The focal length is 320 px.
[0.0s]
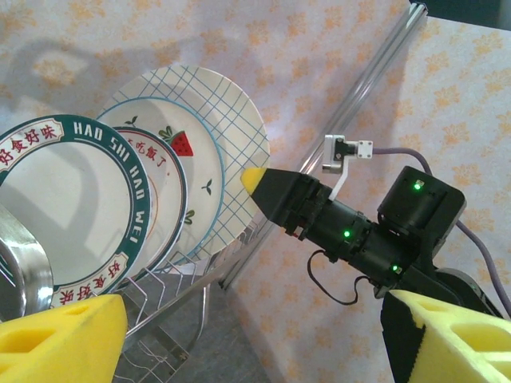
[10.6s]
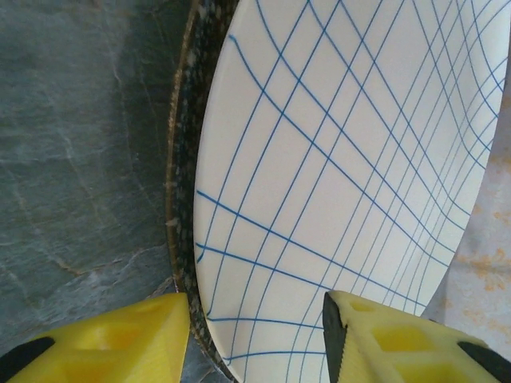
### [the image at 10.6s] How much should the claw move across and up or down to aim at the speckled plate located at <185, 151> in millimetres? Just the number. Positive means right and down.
-19, -45

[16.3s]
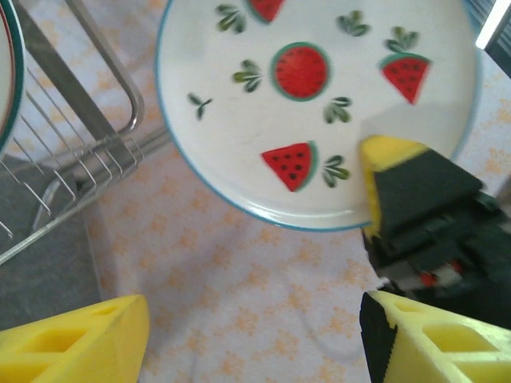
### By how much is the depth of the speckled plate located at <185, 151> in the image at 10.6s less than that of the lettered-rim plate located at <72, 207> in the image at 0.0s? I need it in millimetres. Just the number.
199

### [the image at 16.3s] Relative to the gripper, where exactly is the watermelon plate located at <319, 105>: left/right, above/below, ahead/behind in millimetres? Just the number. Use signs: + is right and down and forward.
41, -34, 142

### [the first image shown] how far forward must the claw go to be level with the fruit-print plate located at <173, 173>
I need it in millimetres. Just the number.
238

